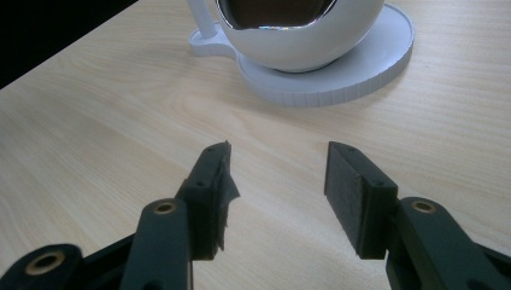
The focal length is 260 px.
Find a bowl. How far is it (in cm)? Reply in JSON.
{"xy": [293, 34], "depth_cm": 17.6}
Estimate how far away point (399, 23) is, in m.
0.232
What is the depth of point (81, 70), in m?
0.401
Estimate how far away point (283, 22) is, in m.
0.181
